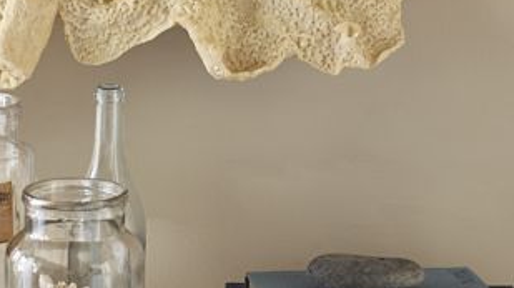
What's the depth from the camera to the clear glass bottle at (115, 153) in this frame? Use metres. Depth: 1.877 m.
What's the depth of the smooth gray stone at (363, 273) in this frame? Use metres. Depth: 1.817 m.
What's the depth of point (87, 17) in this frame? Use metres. Depth: 1.869 m.
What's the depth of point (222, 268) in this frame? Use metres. Depth: 1.976 m.
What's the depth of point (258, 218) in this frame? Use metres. Depth: 1.965 m.
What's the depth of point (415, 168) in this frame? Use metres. Depth: 1.942 m.
